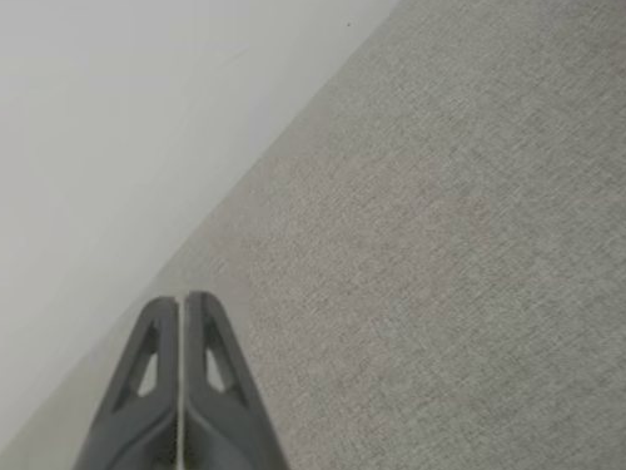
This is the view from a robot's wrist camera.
- What's the range from the camera to the point at (x=309, y=275)?
- It's about 31.1 centimeters away.
- Of the two, the point at (x=383, y=224) and the point at (x=168, y=73), which is closest to the camera?
- Going with the point at (x=383, y=224).
- Can you see whether the point at (x=576, y=407) or the point at (x=49, y=235) is farther from the camera?
- The point at (x=49, y=235), I'd say.
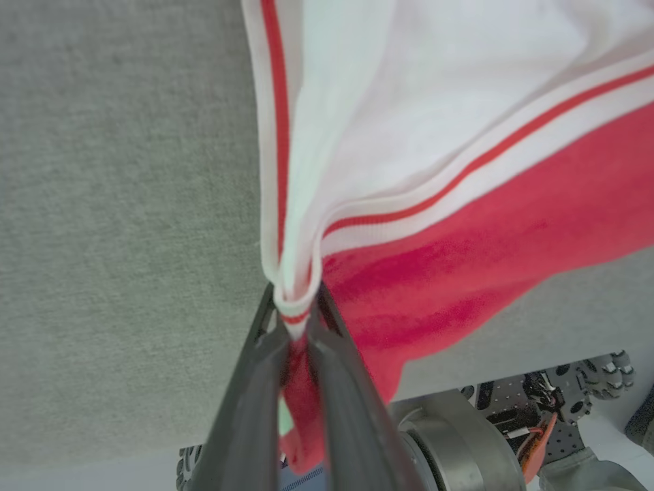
- What's the range from the camera to the point at (x=5, y=429)?
- It's about 14.3 centimeters away.
- Of the two, the point at (x=602, y=276) and the point at (x=105, y=362), which is closest to the camera?
- Going with the point at (x=105, y=362).
- Can you see whether the point at (x=26, y=230) or the point at (x=191, y=437) is farther from the camera?
- The point at (x=191, y=437), I'd say.
